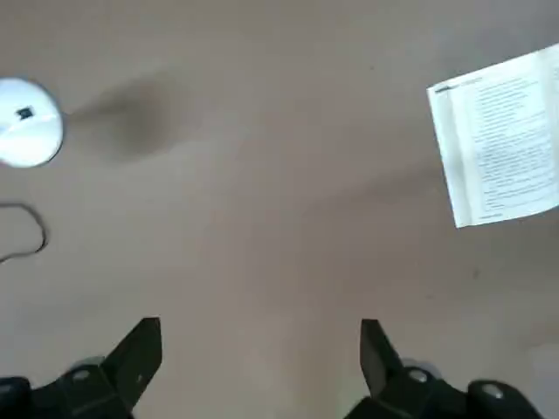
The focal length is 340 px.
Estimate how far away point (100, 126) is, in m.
0.558
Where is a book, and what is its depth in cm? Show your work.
Pixel: (495, 113)
Edges: (492, 65), (522, 216)
Span in pixels = √((522 - 492)² + (216 - 65)²) = 154 px
Physical span ≈ 24.2 cm
Distance from the camera = focal length × physical span / span in pixels = 340 × 24.2 / 154 = 53.4 cm
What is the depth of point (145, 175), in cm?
57.5
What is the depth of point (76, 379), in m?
0.094
